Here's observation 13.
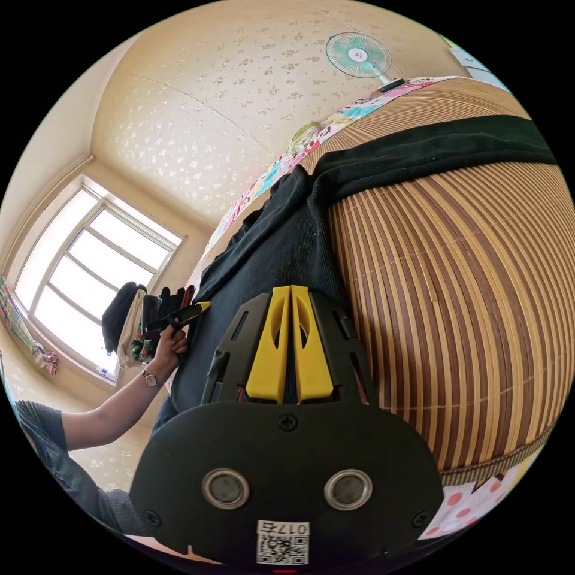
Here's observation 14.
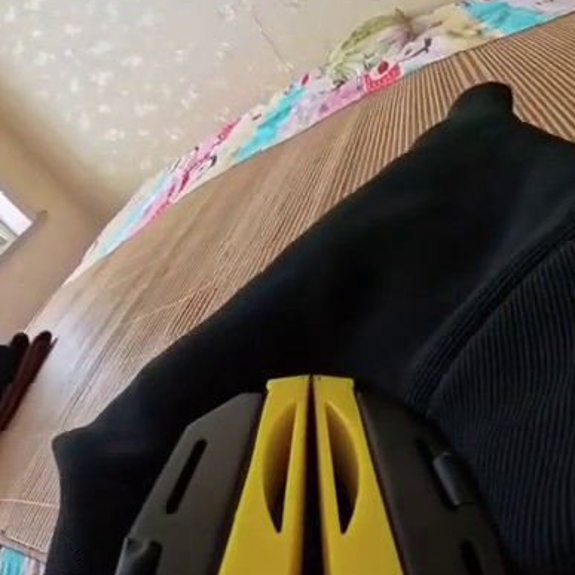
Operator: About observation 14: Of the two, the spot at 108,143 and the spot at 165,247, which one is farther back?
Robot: the spot at 108,143
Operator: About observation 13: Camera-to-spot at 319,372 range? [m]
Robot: roughly 0.066 m
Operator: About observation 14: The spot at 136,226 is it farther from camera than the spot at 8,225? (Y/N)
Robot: N
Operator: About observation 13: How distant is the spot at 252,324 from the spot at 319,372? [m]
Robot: roughly 0.042 m
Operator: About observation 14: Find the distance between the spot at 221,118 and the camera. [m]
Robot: roughly 1.848 m
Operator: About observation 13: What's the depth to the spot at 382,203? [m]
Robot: roughly 0.145 m
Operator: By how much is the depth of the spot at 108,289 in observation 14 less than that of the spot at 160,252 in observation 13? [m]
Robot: 1.051 m
